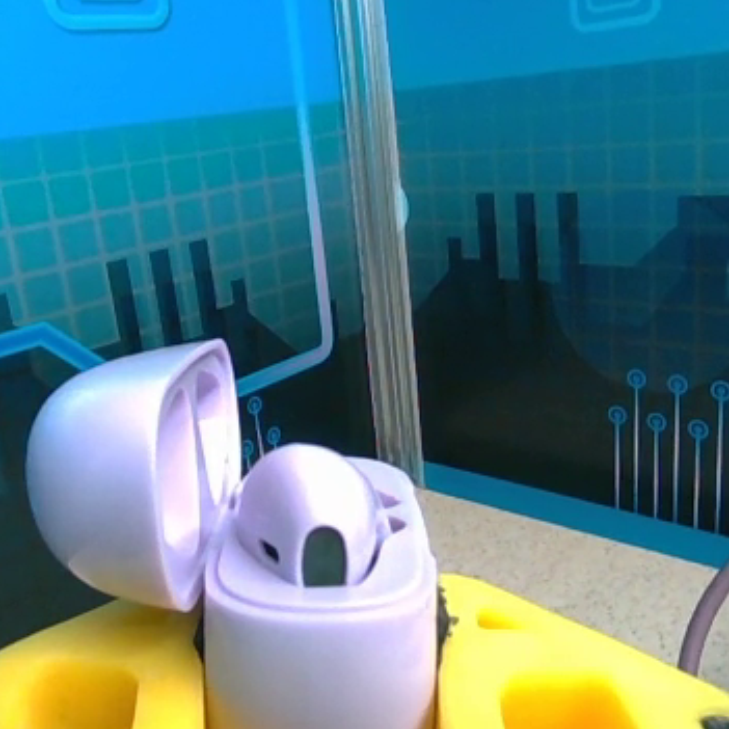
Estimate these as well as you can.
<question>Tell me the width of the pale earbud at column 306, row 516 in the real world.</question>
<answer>1.2cm.</answer>
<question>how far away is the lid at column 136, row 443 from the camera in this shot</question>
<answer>6.7cm.</answer>
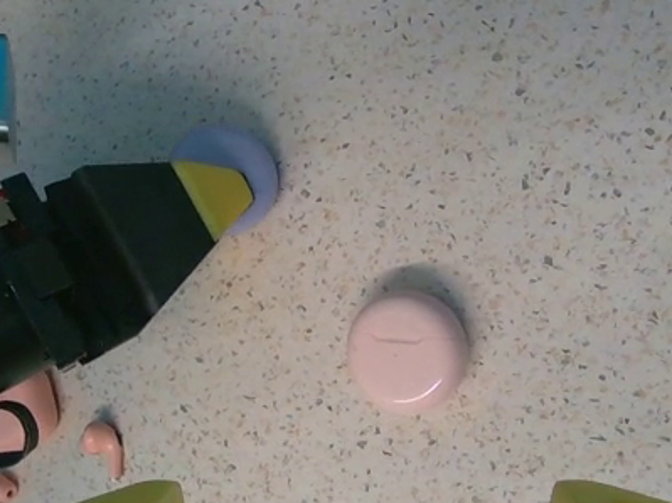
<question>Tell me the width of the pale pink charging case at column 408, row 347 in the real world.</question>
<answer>4.8cm.</answer>
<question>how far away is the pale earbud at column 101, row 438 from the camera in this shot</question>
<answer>33.6cm.</answer>
